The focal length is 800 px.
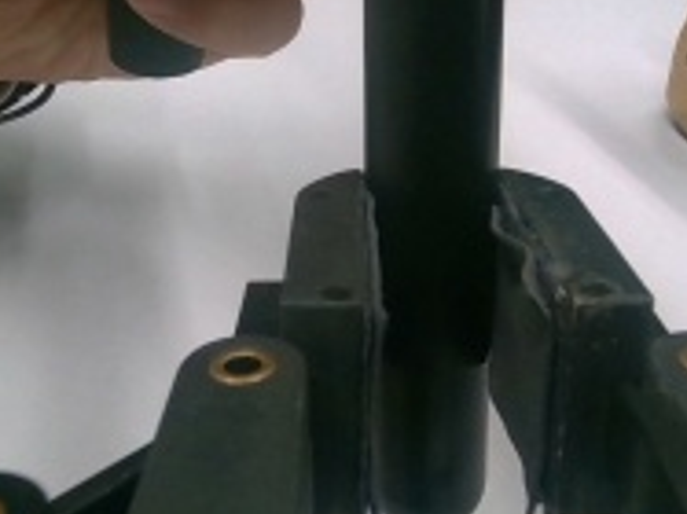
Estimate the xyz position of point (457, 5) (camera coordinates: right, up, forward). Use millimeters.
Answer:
(11, 24, 75)

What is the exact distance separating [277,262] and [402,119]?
0.172m

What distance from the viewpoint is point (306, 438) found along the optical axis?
2.58 inches

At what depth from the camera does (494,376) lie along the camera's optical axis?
0.091 meters

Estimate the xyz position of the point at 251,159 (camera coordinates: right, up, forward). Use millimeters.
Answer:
(-34, 37, 300)

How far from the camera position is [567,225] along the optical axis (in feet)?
0.278

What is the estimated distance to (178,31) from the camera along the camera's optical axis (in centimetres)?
17.8

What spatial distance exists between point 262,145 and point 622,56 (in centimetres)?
18.5

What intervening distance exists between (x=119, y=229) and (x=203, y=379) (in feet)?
0.677

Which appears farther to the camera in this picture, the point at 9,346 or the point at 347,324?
the point at 9,346

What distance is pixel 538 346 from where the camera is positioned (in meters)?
0.077

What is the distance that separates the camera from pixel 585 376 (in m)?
0.074

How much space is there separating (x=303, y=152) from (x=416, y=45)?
22.9 cm

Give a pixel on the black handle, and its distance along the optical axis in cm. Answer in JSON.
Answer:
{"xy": [431, 119], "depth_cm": 7.9}

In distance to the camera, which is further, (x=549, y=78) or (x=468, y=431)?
(x=549, y=78)

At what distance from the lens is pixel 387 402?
0.091 m

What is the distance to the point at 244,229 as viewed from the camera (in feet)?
0.865

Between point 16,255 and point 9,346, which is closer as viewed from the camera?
point 9,346
